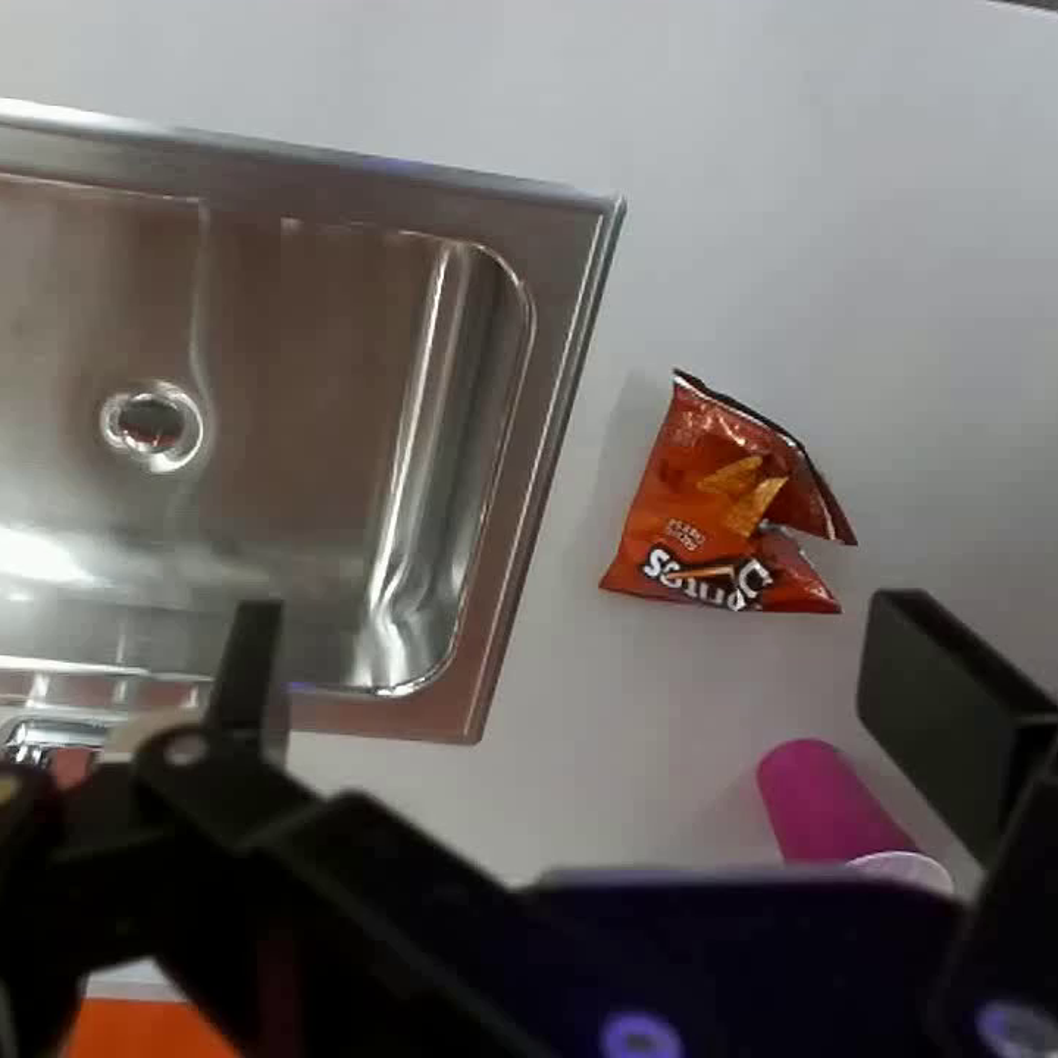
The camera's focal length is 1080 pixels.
The true width of the drain @ [150, 413] is 6.6cm.
Looking through the camera, the crinkled orange packet is about 62.4cm away.
